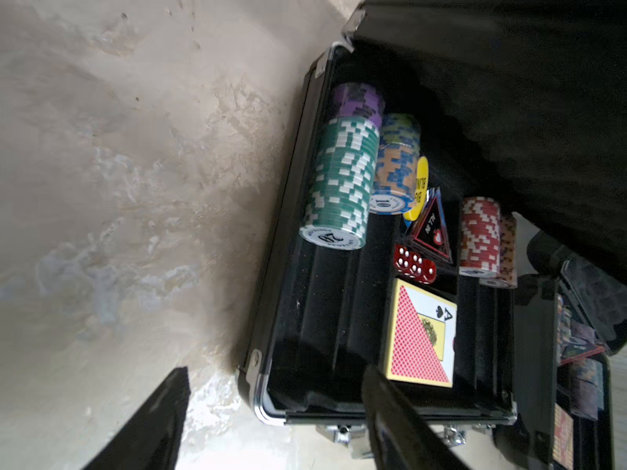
Of the two, the card deck at pixel (421,338) and the surface at (205,132), which is closest to the camera?
The surface at (205,132)

Of the two, the surface at (237,413) and the surface at (95,418), which is closest to the camera?
The surface at (95,418)

Find the depth of the surface at (195,280).
~135 millimeters

Where along the depth axis is the surface at (235,436), counting from the camera?
~143 millimeters

